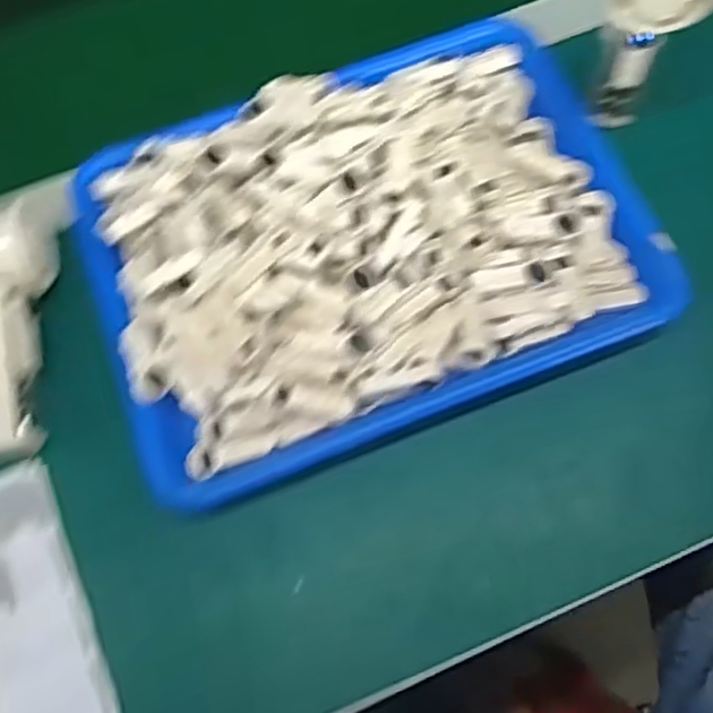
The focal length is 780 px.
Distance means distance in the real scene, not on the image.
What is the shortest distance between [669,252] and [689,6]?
0.139 m

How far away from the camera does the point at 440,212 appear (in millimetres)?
477

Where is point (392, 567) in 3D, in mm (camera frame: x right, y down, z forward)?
(21, 119, 448)

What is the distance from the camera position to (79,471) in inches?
18.52

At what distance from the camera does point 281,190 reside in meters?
0.481

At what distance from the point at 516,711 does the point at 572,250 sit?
565 mm

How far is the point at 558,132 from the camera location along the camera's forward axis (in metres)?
0.517

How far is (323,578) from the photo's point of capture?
445 mm

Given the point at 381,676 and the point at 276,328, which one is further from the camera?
the point at 276,328

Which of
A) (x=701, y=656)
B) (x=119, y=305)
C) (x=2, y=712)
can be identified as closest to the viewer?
(x=2, y=712)

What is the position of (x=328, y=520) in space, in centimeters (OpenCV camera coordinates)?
(-1.6, 9.3, 45.3)

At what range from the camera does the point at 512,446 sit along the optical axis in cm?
47.0

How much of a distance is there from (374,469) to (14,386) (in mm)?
217

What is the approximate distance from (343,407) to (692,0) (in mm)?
297

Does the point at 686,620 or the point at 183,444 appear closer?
the point at 183,444

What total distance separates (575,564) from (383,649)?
0.116 m

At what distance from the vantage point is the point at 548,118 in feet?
1.710

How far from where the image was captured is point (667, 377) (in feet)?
1.627

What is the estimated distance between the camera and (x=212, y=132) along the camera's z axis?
0.524 meters

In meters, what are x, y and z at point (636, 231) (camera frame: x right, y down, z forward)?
(0.175, -0.079, 0.478)

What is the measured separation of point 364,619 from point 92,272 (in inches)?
10.62

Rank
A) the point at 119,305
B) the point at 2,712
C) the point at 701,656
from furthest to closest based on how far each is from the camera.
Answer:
the point at 701,656
the point at 119,305
the point at 2,712

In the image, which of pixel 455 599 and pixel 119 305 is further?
pixel 119 305
